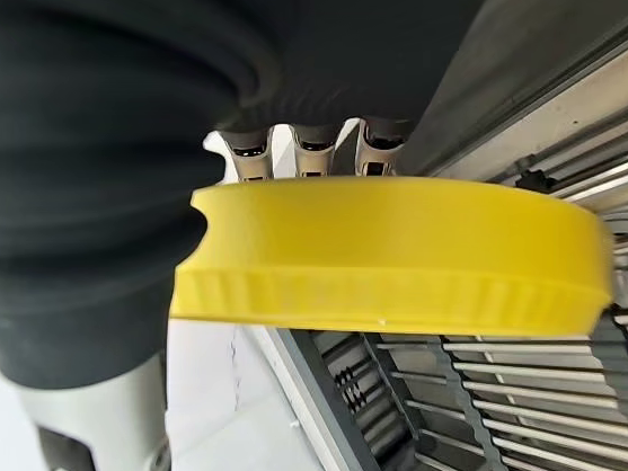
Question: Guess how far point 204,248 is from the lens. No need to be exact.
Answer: About 5 in

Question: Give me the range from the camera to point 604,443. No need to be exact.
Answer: About 8 in

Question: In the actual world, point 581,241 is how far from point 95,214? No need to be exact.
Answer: About 5 in

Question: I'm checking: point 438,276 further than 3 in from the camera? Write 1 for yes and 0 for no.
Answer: 1

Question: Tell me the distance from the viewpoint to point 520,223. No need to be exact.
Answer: About 4 in

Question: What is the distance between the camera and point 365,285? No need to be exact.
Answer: About 4 in

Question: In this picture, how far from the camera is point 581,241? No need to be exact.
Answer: About 5 in

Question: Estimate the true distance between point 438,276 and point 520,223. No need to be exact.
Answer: About 1 in

